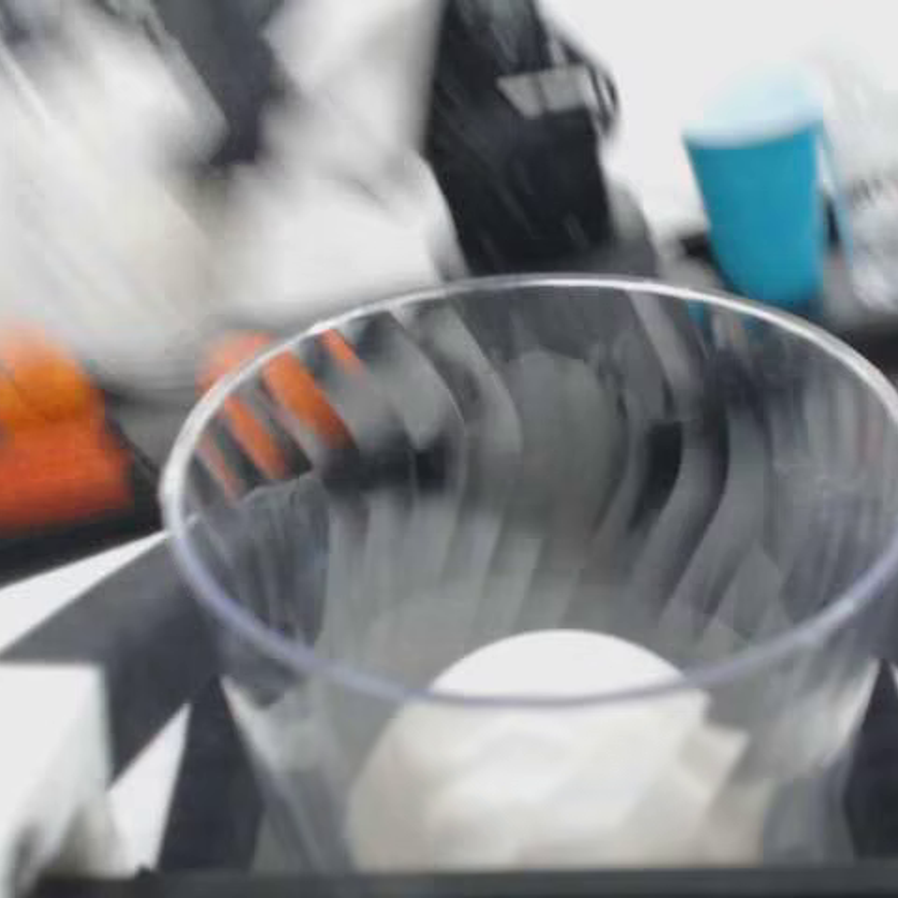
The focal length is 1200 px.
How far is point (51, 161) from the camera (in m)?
0.761
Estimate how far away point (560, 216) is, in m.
0.639
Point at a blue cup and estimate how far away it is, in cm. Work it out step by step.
Position in the image: (754, 144)
Endpoints: (699, 193), (819, 191)
Apparent size = sqrt((819 - 699)^2 + (193 - 191)^2) = 120 px
True size: about 6.9 cm
Depth = focal length * true size / apparent size = 1200 * 6.9 / 120 = 69.0 cm
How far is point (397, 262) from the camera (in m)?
0.884
